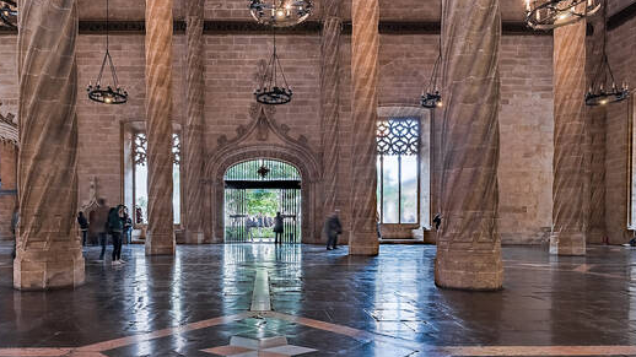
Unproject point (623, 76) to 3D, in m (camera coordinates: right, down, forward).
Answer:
(11.58, -3.83, 17.62)

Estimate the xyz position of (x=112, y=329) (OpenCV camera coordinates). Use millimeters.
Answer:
(-1872, 1373, 3525)

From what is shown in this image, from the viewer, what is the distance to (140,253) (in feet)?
36.2

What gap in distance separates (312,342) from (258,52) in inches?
612

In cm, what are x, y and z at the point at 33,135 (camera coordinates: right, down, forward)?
(-407, -62, 561)

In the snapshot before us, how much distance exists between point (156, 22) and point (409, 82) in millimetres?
10754

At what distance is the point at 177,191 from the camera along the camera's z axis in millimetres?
17646

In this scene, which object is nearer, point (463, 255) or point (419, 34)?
point (463, 255)

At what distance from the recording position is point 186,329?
360 centimetres

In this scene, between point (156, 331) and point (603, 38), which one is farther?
point (603, 38)

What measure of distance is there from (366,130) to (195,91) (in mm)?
8142

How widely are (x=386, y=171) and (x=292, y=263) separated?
10578 millimetres

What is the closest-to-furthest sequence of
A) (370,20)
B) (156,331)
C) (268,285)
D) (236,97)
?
(156,331)
(268,285)
(370,20)
(236,97)

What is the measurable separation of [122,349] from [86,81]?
1657 centimetres

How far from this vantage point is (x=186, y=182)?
51.5ft

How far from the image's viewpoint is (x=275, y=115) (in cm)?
1709

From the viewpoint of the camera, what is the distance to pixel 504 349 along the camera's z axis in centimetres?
332

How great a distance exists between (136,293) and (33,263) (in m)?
1.65

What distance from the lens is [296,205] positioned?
56.5ft

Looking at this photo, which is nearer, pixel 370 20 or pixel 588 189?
pixel 370 20

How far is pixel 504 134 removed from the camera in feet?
60.1

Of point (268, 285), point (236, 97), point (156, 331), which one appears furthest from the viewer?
point (236, 97)

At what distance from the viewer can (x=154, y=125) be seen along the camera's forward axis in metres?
10.9
